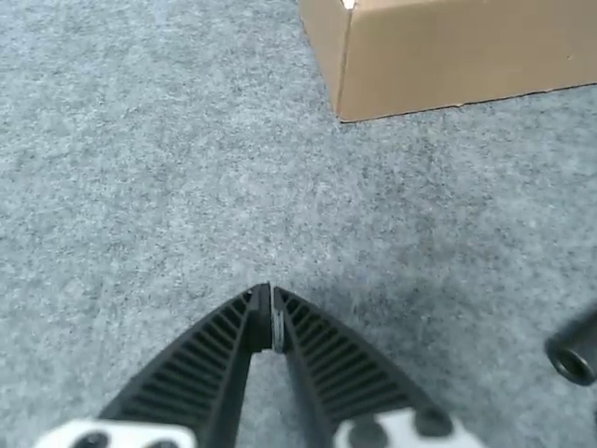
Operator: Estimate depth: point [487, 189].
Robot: ~20.5cm
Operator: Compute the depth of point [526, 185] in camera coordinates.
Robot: ~20.6cm
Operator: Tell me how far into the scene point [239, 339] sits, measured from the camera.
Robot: ~10.4cm
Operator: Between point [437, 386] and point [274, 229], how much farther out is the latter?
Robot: ~3.0cm
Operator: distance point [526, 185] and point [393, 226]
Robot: ~7.1cm
